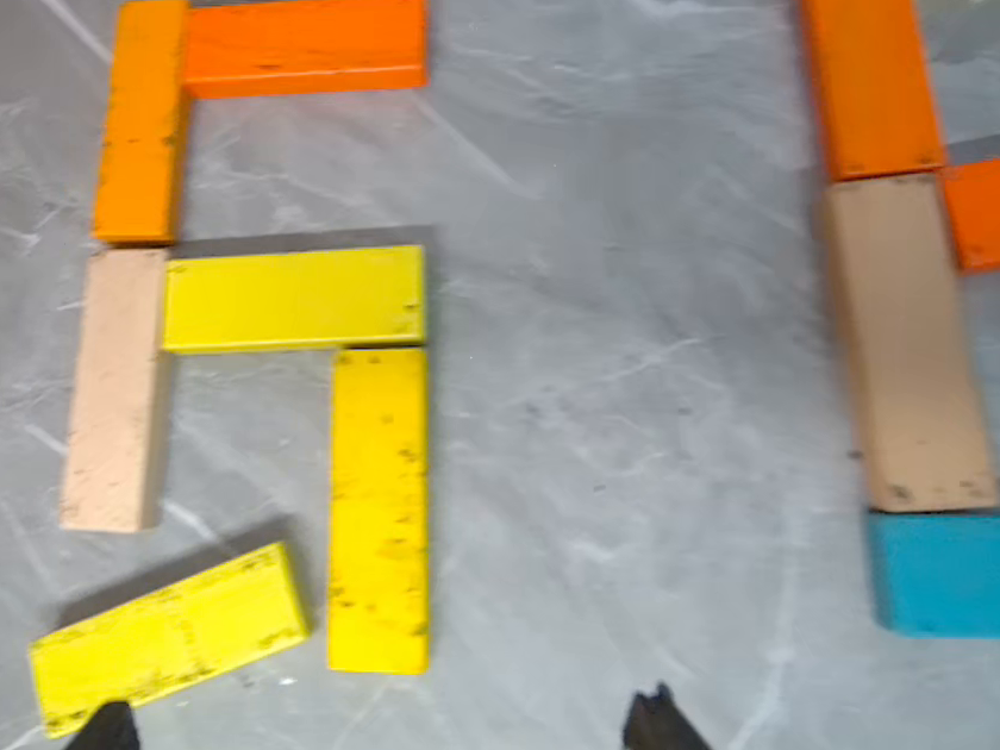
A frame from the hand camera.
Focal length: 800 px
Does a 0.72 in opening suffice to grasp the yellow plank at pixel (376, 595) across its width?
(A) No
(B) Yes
A

